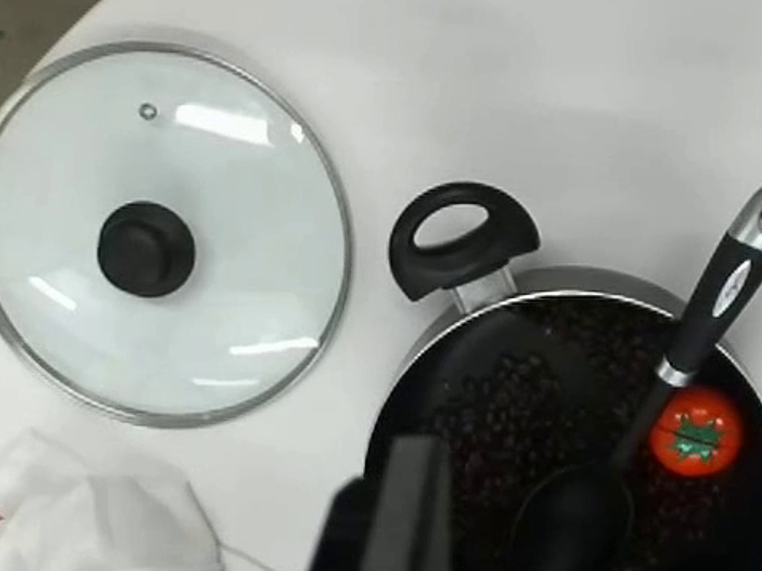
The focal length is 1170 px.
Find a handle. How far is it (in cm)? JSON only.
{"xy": [432, 267], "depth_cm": 64.6}
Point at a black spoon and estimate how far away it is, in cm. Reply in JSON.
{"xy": [574, 522], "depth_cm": 70.3}
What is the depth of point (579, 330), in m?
0.702
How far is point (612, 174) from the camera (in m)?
0.738
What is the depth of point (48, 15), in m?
1.462
